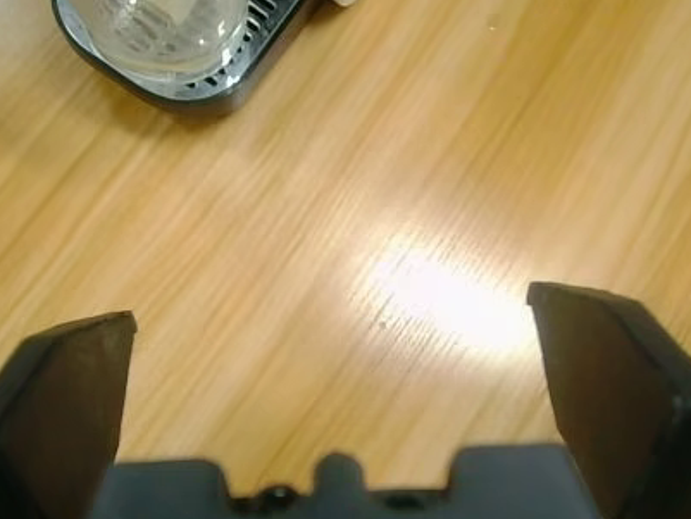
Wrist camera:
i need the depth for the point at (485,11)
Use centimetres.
28

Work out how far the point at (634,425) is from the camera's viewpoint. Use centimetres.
8

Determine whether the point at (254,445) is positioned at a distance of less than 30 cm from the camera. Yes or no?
yes

